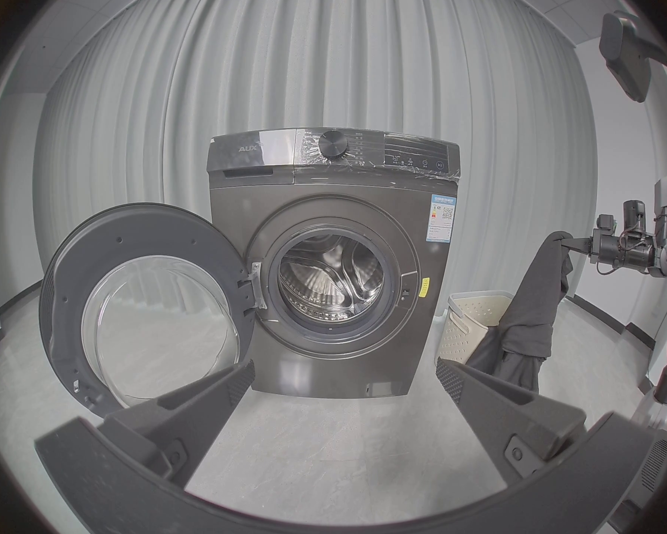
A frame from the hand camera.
Check which of the spot at (456, 339) and the spot at (375, 332) is farther from the camera.
Answer: the spot at (456, 339)
I want to know how far the spot at (344, 192) is from the camera.
Answer: 40.4 centimeters
Where along the depth axis is the spot at (303, 312), counting from the camera?
Answer: 61.8 centimeters
Is the spot at (222, 188) more than 25 centimeters from where the picture was taken? Yes or no?
Answer: yes
Compute the depth of the spot at (315, 206) in camera coordinates.
Answer: 42.8 centimeters
how far away is the spot at (356, 137) from the camera in this shot
Answer: 36.4 centimeters
Estimate the real-world distance between the spot at (303, 312) and the spot at (344, 192).
Answer: 39.5 centimeters
